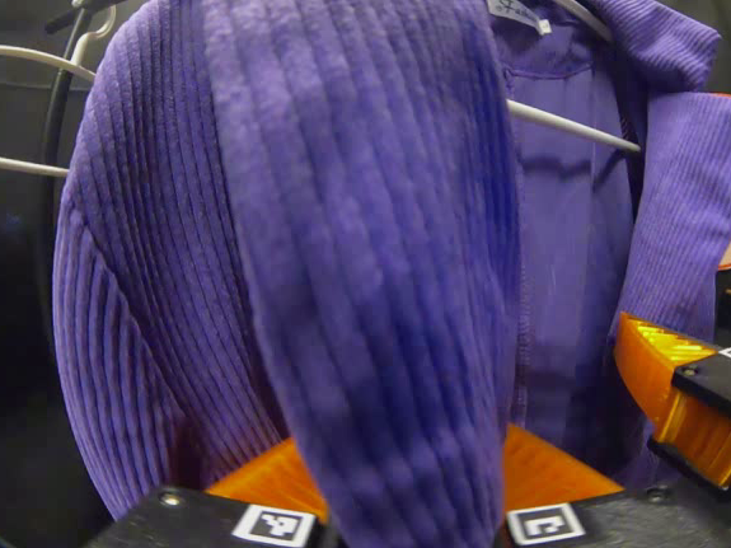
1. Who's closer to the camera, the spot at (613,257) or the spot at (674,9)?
spot at (613,257)
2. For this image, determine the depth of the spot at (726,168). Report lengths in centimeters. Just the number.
12.2
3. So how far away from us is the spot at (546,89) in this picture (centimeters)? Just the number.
17.5
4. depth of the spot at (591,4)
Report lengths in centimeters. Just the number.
15.7
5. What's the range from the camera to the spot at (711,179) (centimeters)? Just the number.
12.9
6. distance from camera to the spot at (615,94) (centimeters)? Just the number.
18.5
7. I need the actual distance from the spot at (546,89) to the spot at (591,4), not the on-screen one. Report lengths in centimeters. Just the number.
7.7
